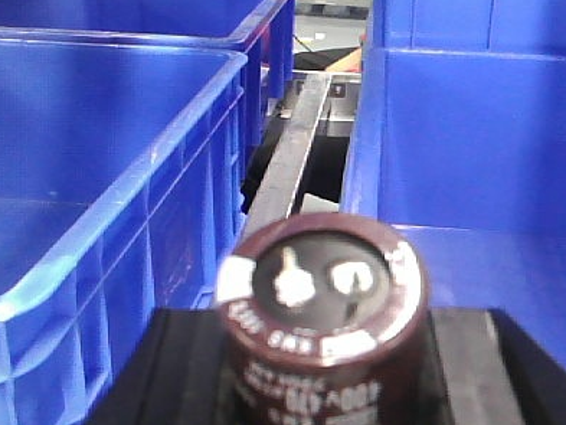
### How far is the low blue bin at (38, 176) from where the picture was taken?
Around 26.4 inches

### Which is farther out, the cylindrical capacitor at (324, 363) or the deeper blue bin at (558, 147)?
The deeper blue bin

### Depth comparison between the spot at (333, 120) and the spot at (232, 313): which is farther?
The spot at (333, 120)

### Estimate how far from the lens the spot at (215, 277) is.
Around 22.1 inches

